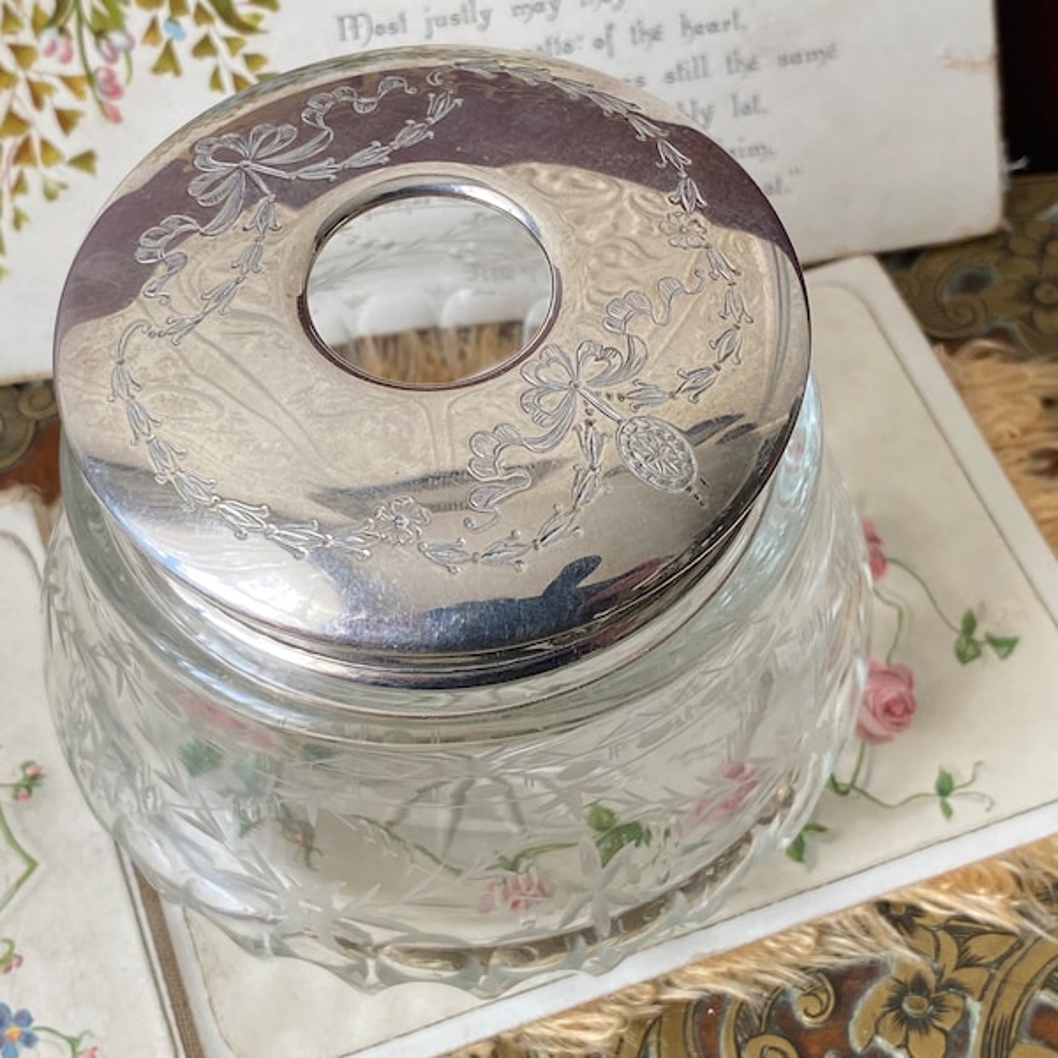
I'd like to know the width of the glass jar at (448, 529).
10.8 cm
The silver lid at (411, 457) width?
8.2 cm
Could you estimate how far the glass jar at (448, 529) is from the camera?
24.0 cm
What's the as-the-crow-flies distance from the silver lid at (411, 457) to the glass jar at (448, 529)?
0.9 cm
